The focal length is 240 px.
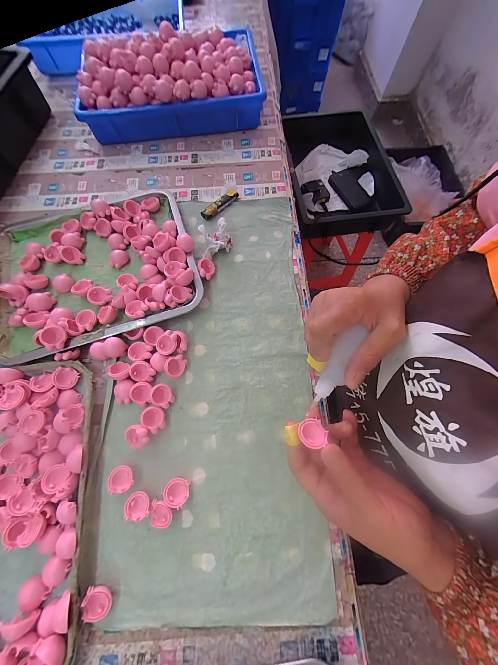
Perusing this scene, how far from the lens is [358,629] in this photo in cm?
26.1

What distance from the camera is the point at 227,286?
39.2cm

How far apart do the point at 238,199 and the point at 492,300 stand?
1.322ft

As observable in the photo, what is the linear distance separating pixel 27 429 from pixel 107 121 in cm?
54.2

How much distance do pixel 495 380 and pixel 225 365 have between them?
0.920 ft

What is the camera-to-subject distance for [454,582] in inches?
7.65

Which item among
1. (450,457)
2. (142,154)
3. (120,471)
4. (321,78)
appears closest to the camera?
(450,457)

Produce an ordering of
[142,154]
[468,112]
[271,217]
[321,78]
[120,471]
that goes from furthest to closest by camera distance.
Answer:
[321,78], [468,112], [142,154], [271,217], [120,471]

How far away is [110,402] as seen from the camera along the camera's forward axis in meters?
0.328

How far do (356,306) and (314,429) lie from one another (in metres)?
0.132

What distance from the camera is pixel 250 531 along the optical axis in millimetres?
286

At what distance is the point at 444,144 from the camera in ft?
3.901

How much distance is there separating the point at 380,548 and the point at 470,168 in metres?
1.626

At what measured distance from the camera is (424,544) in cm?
19.7

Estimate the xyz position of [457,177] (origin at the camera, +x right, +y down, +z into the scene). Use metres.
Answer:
(1.020, -0.757, 1.165)

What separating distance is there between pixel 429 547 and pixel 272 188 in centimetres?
53.4

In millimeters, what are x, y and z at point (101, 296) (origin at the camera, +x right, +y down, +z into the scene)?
(-231, -56, 374)

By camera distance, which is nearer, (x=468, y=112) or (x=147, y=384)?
(x=147, y=384)

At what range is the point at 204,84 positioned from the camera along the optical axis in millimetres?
443

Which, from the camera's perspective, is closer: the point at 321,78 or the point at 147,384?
the point at 147,384

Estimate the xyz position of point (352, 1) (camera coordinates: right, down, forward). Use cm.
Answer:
(48.7, -156.0, 112.5)

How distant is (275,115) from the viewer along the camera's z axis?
523mm

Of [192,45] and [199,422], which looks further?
[192,45]
